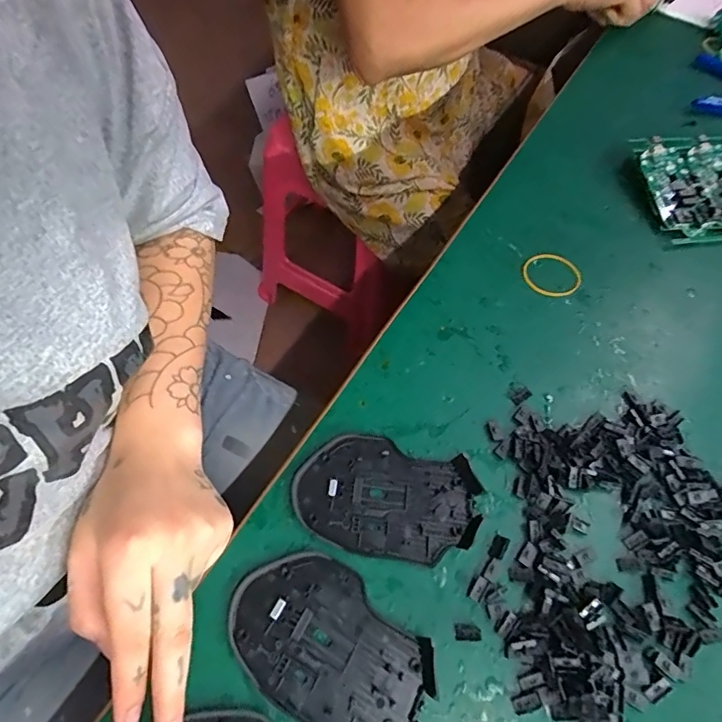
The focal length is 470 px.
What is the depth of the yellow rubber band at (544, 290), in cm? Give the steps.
Edge pixels: (521, 275), (581, 275)
Physical size ≈ 5.1 cm
Size in the image = 581 − 521 = 60 px
Distance = focal length × physical size / size in the image = 470 × 5.1 / 60 = 40.0 cm
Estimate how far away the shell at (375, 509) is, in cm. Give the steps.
Edge pixels: (294, 477), (481, 521)
Physical size ≈ 12.2 cm
Size in the image = √((481 − 294)² + (521 − 477)²) = 192 px
Distance = focal length × physical size / size in the image = 470 × 12.2 / 192 = 29.9 cm
